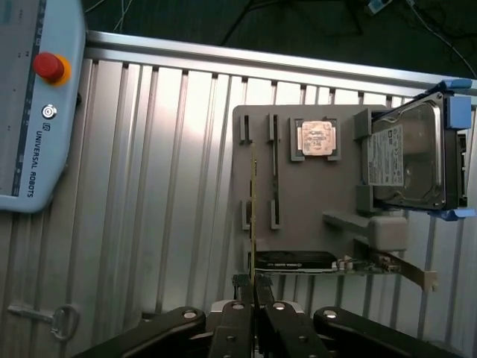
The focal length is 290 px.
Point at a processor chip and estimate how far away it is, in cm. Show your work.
Location: (318, 133)
Endpoints: (318, 121), (318, 155)
Size in the image = 155 - 121 = 34 px
True size ≈ 4.3 cm
Distance = focal length × true size / size in the image = 290 × 4.3 / 34 = 36.7 cm
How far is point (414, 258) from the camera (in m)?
0.396
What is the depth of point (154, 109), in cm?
38.6
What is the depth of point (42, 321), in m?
0.375
